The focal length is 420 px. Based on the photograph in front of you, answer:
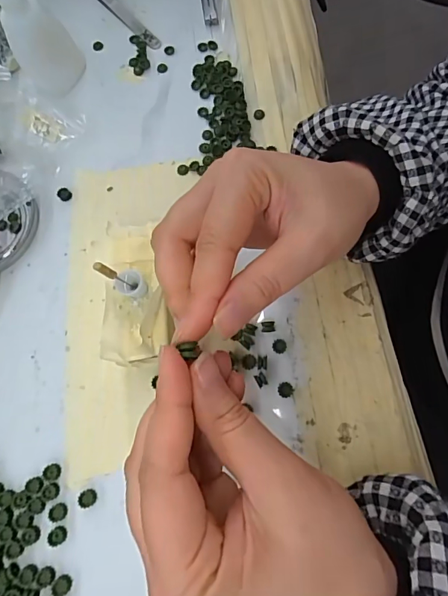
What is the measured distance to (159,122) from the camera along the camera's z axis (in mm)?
306

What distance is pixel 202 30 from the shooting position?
31.8cm

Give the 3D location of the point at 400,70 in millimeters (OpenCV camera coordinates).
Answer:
(549, -710, 1162)

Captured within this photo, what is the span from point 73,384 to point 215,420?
0.456 ft

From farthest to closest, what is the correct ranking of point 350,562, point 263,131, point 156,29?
point 156,29 → point 263,131 → point 350,562

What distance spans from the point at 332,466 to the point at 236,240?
0.15 metres

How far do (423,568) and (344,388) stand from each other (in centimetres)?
10.5

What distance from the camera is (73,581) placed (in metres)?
0.25

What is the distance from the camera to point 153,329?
240 mm

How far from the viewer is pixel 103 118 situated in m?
0.31

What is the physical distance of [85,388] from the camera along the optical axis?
10.76 inches

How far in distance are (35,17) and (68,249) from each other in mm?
161

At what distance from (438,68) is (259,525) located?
34.2 centimetres

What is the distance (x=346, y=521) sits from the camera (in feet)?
0.53

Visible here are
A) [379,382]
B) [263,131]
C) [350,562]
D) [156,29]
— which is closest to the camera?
[350,562]

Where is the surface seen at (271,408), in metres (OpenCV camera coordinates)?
(0.030, 0.062, 0.255)

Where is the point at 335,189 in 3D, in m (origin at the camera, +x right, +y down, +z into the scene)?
(0.054, -0.053, 0.191)

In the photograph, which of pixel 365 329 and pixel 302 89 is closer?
pixel 365 329

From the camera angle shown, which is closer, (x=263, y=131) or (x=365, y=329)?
(x=365, y=329)

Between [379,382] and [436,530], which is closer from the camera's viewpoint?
[436,530]

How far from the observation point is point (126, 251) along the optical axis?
0.25m

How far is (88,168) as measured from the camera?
0.30 m

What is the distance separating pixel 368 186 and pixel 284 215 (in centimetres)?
5.8
